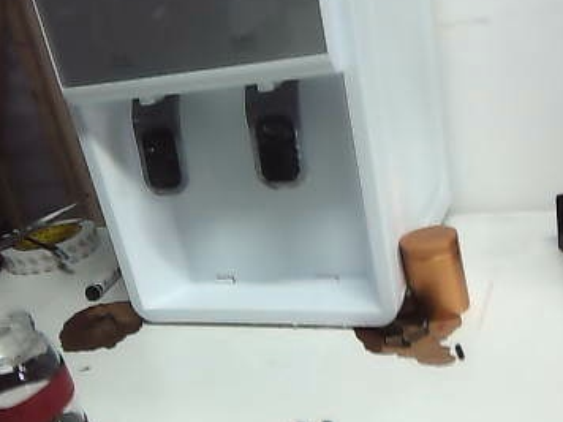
* **estimated depth of pixel (174,318) (centimeters):** 66.4
* **pixel (176,168) distance from lens (centimeters):** 59.3
* **line length pixel (65,133) to pixel (176,168) (centimeters):** 215.4
* **pixel (192,395) distance to camera (centimeters):** 54.6
